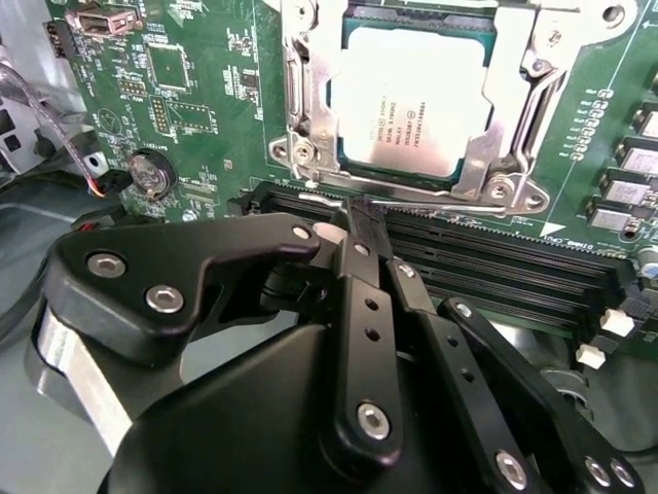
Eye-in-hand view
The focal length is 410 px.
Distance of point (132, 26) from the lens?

Around 14.5 cm.

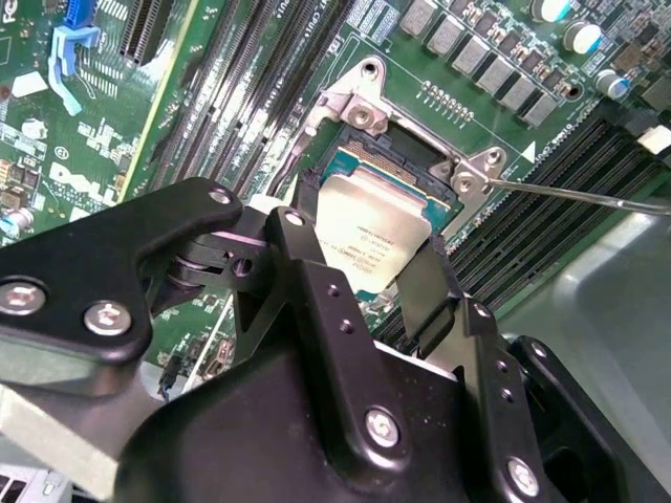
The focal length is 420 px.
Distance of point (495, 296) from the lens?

Around 19.0 cm.

